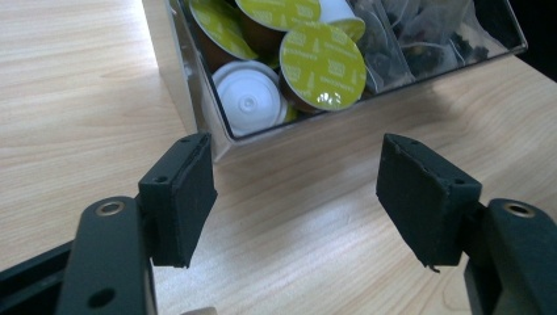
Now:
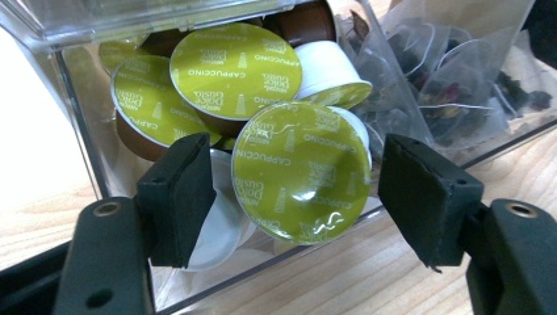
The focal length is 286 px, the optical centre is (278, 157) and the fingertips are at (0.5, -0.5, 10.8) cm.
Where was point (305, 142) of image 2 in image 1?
[325, 47]
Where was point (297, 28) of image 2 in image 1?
out of view
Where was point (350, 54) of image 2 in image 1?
[349, 5]
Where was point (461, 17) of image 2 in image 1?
out of view
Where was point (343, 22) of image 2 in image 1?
out of view
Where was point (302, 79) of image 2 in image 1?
[321, 12]
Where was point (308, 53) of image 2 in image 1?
out of view
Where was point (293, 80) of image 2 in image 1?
[315, 11]
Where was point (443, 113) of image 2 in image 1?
[413, 51]
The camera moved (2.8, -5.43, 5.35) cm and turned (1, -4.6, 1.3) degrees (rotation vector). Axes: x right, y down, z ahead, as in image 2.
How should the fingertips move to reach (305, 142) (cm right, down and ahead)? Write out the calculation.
Same point in image 1: (325, 47)
Lens distortion: small
Corrected for the turn = (325, 47) rotated by (-1, 4.6, -1.3) degrees = (346, 50)
Disparity in y = 50 - 142 = -92 px
Pixels from centre = 50 - 157 = -107 px
Depth = (focal length * move down - pixels from centre * move ahead) / disparity = (286 * (-5.43) - (-107) * 5.35) / (-92) = (-1552.98 - (-572.45)) / (-92) = -980.53 / (-92) = 10.7 cm
Right of the camera = (x - centre x) * depth / focal length = (305 - 278) * 10.7 / 286 = 1.0 cm
Down from the camera = (y - centre y) * depth / focal length = (142 - 157) * 10.7 / 286 = -0.6 cm
Offset = (right, down, depth) - fingertips = (1.0, -0.6, 10.7) - (0.5, -0.5, 10.8) = (0.5, -0.1, -0.1) cm
Would closing now pinch that exact spot? yes
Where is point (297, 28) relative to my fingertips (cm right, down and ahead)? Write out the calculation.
Same point in image 1: out of view, so can't triangulate
Depth ≈ 14.7 cm
Right of the camera = (x - centre x) * depth / focal length = (297 - 278) * 14.7 / 286 = 1.0 cm
Down from the camera = (y - centre y) * depth / focal length = (28 - 157) * 14.7 / 286 = -6.6 cm
Offset = (right, down, depth) - fingertips = (1.0, -6.6, 14.7) - (0.5, -0.5, 10.8) = (0.5, -6.1, 3.9) cm
Would closing now pinch that exact spot? no
